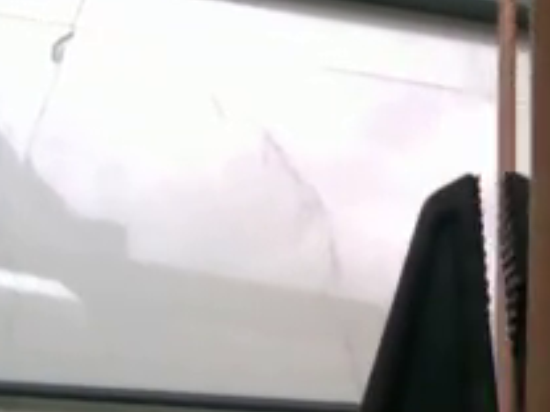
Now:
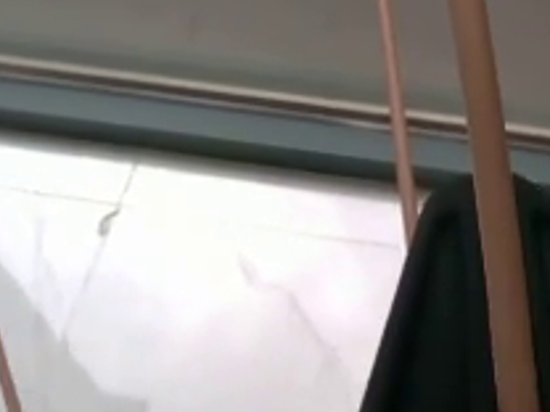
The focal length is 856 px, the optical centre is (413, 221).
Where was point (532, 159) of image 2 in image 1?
out of view
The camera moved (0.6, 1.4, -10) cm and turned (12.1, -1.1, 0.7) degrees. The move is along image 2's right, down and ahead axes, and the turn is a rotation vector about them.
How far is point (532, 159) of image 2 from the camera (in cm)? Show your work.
Same point in image 1: out of view, so can't triangulate
Depth ≈ 128.3 cm
